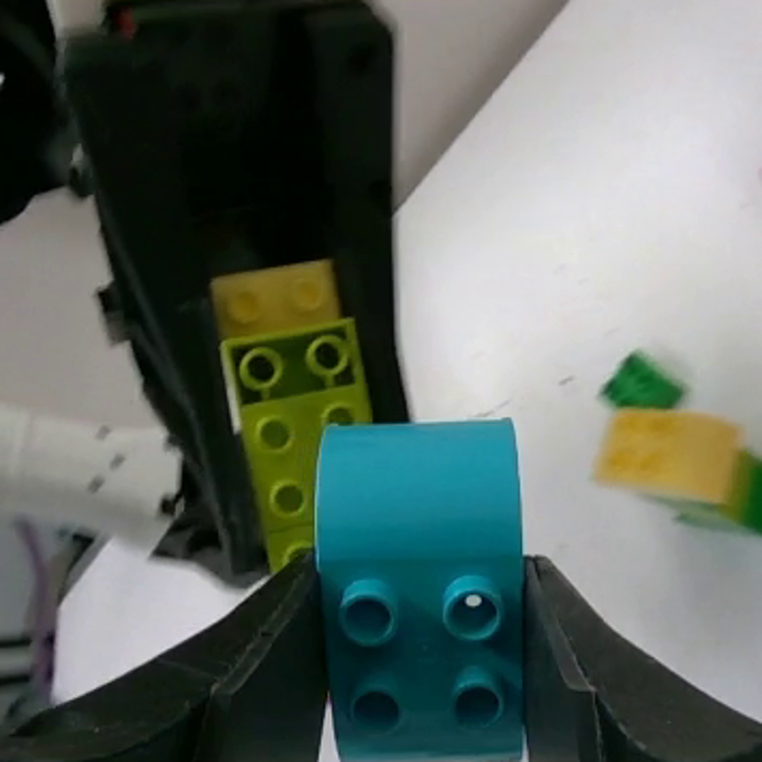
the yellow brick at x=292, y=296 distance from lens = 21 centimeters
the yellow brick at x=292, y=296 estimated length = 3 centimeters
